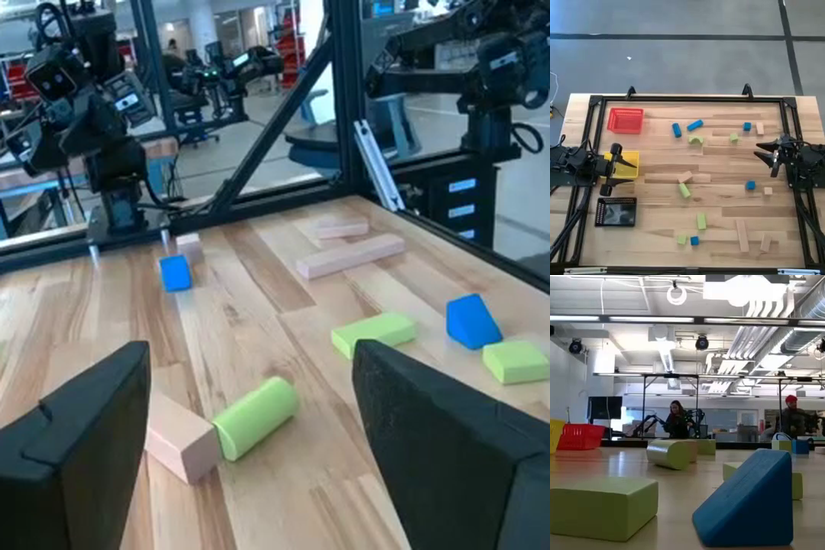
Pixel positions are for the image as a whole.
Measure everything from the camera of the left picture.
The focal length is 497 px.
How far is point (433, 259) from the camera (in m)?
0.528
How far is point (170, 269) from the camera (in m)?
0.572
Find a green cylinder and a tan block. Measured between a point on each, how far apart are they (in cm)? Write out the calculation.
Green cylinder: at (254, 419), depth: about 31.9 cm
Tan block: at (179, 437), depth: about 30.6 cm
Offset in the image plane: about 4.8 cm
Depth offset = 31.9 - 30.6 = 1.3 cm
Straight-line distance = sqrt(offset in the image plane^2 + depth offset^2) = sqrt(4.8^2 + 1.3^2) = 5.0 cm
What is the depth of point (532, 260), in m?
0.474
